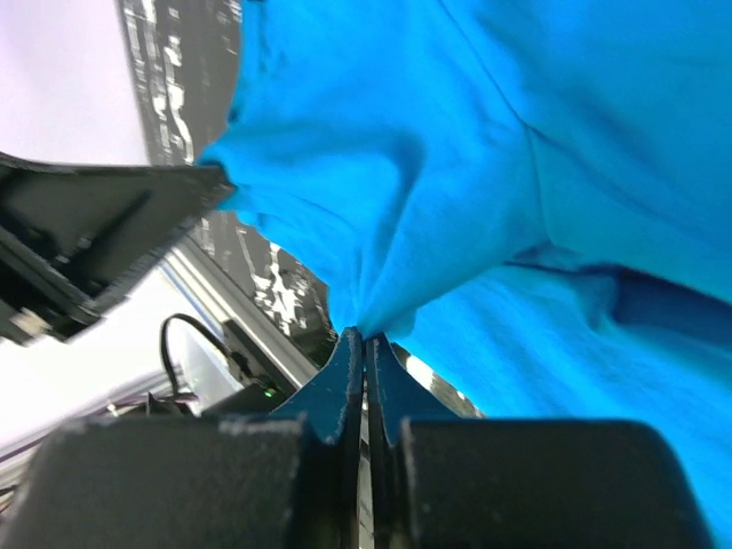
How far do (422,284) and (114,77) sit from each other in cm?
43.9

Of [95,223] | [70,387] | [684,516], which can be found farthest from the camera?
[70,387]

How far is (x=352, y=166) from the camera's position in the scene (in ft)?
0.593

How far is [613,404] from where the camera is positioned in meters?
0.151

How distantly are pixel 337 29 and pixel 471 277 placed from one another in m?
0.121

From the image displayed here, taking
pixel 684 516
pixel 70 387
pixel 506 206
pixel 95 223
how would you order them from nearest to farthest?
pixel 684 516, pixel 506 206, pixel 95 223, pixel 70 387

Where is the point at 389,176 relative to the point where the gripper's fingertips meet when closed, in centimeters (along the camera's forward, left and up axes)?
(2.1, -0.9, 5.8)

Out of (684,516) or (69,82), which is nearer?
(684,516)

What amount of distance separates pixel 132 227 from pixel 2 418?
53.6cm

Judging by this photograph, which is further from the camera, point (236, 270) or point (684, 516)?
point (236, 270)

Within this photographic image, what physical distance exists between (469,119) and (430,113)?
0.018m

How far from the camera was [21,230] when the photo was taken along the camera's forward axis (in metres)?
0.177

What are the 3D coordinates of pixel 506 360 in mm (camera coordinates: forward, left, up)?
(177, -53, -32)

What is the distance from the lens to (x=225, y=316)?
0.450 meters

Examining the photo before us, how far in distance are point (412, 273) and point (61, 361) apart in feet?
1.945

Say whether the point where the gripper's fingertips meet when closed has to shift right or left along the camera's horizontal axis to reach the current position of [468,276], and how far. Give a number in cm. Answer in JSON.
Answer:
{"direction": "right", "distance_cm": 3.5}

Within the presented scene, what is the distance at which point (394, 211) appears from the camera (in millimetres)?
171

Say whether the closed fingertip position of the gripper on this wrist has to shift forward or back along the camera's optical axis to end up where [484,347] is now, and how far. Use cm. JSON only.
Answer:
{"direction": "forward", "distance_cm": 3.3}

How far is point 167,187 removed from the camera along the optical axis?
19.7cm

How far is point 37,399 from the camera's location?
1.865 ft

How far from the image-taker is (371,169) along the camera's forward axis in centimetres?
17.5

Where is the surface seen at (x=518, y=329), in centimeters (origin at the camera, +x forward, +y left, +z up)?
(16.8, -5.6, -1.9)

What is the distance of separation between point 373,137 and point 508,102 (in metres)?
0.057

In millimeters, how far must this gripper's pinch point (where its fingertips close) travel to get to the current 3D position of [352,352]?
31

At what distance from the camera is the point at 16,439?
57.3 centimetres

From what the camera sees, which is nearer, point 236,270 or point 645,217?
point 645,217

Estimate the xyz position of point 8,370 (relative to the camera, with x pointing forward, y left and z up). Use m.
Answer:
(0.524, 0.429, -0.107)
